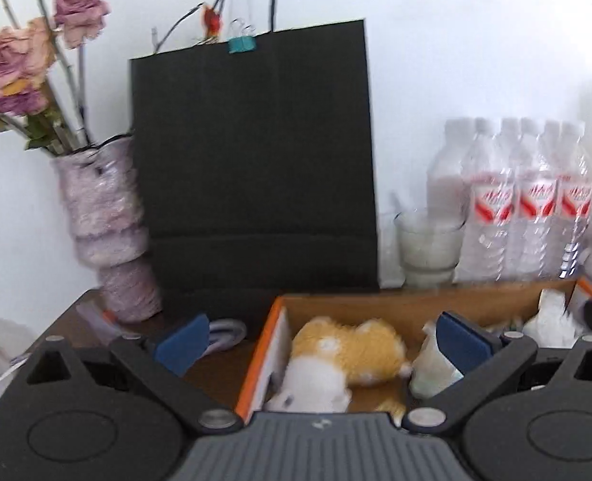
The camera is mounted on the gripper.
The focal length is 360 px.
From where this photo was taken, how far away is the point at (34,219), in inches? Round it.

21

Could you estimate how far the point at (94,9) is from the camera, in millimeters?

243

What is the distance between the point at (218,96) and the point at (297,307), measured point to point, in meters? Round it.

0.22

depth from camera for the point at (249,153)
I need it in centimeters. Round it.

33

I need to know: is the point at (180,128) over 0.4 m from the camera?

nope

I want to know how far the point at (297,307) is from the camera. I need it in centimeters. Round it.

34

